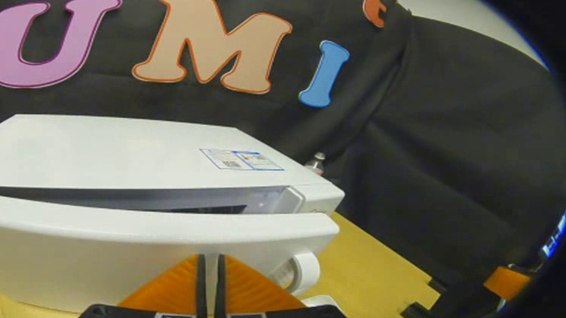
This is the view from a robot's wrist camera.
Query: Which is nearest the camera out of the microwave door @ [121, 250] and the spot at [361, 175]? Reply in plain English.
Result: Of the microwave door @ [121, 250] and the spot at [361, 175], the shallower in depth is the microwave door @ [121, 250].
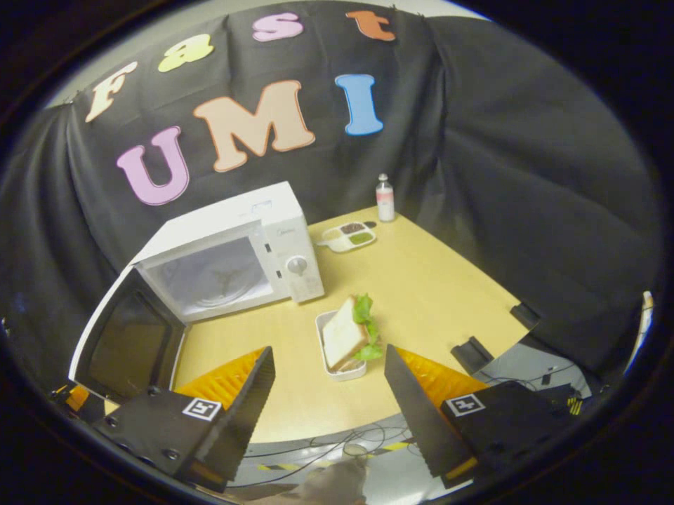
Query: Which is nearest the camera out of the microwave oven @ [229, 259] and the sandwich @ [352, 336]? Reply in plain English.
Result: Of the microwave oven @ [229, 259] and the sandwich @ [352, 336], the shallower in depth is the sandwich.
